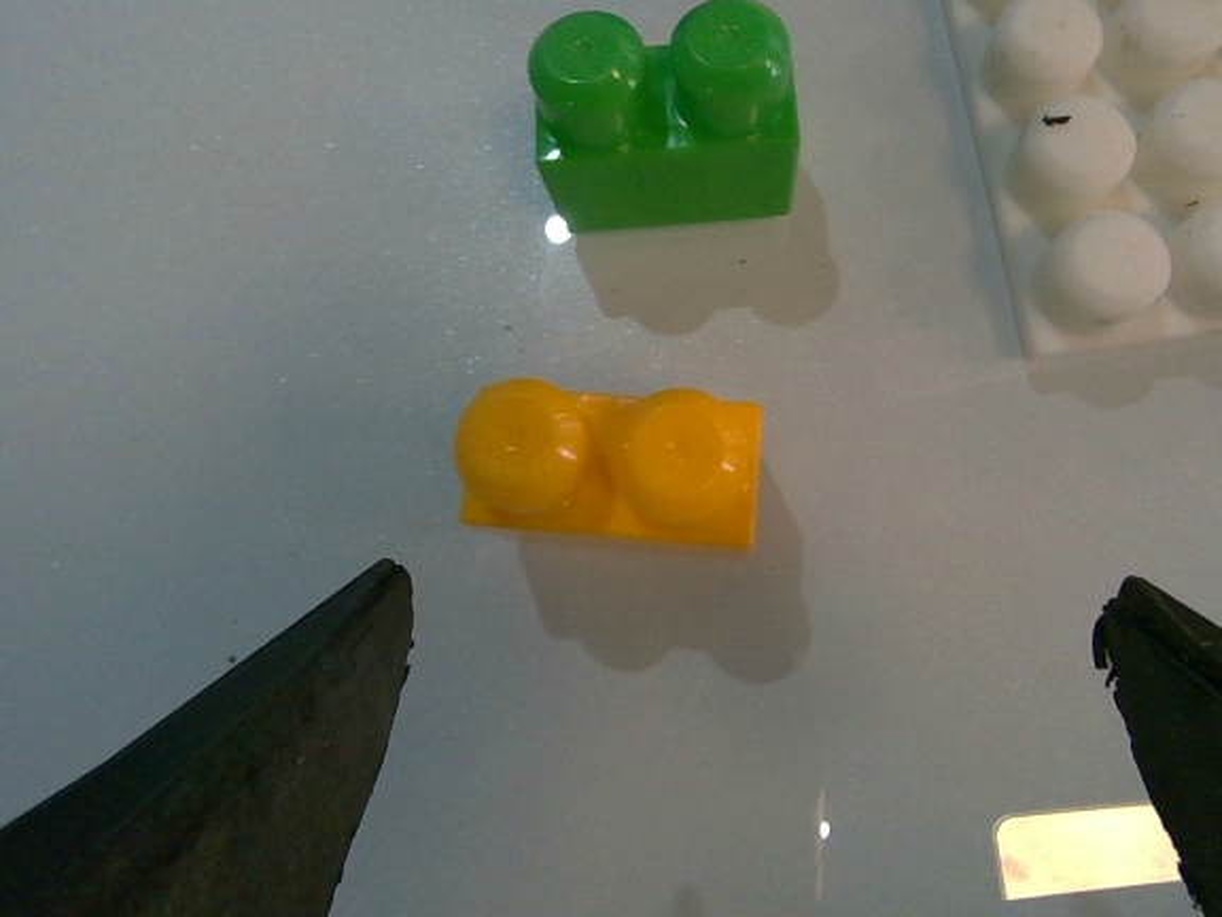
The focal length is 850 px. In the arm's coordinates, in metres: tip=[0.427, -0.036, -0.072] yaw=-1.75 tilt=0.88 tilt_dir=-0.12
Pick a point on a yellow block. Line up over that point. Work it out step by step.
Yellow block: pixel (612, 463)
Spot straight below the gripper: (731, 665)
Error right in the image ≈ -0.025 m
Error up in the image ≈ 0.037 m
Image right, in the arm's axes = (cos(yaw), sin(yaw)) = (cos(-1.75), sin(-1.75)) = (-0.178, -0.984)
Image up, in the arm's axes = (-sin(yaw), cos(yaw)) = (0.984, -0.178)
Move = error right · image right + error up · image up = -0.025 · (-0.178, -0.984) + 0.037 · (0.984, -0.178) = (0.041, 0.018) m
Goal = tip + move = (0.427, -0.036) + (0.041, 0.018) = (0.468, -0.018) m
Distance to move = √(0.041² + 0.018²) = 0.045 m
Lined up before the move (within 0.02 m)? 0.045 ≥ 0.02, so no
